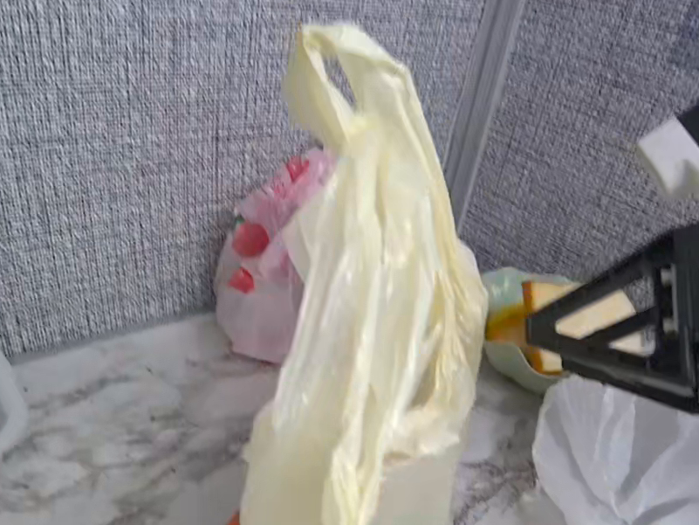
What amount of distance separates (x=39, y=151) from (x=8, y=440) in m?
0.308

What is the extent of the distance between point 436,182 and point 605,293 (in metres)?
0.111

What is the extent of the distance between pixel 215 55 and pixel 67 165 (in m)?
0.191

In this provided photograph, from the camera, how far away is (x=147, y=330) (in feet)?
2.070

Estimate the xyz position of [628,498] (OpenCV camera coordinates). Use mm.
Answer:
(253, 202, 518)

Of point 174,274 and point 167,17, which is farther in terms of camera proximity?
point 174,274

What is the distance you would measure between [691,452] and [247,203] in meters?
0.492

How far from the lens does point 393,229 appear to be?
206mm

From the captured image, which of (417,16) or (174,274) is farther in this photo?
(417,16)

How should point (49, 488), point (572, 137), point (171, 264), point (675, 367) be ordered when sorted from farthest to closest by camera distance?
point (572, 137), point (171, 264), point (49, 488), point (675, 367)

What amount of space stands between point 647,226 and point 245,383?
52.3cm

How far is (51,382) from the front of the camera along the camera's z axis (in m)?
0.539

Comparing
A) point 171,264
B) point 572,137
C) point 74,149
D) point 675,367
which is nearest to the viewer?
point 675,367

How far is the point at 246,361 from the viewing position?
614mm

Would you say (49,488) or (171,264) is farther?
(171,264)

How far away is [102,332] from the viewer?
614 millimetres

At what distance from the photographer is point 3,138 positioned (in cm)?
54.8

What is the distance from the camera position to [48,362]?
56.2cm

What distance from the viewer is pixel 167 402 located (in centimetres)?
54.4

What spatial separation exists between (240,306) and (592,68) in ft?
1.705

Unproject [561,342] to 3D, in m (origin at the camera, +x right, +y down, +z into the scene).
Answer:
(0.107, 0.040, 0.299)

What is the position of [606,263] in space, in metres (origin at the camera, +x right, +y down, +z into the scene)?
(0.339, 0.007, 0.795)

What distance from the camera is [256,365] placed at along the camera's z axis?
0.613 meters
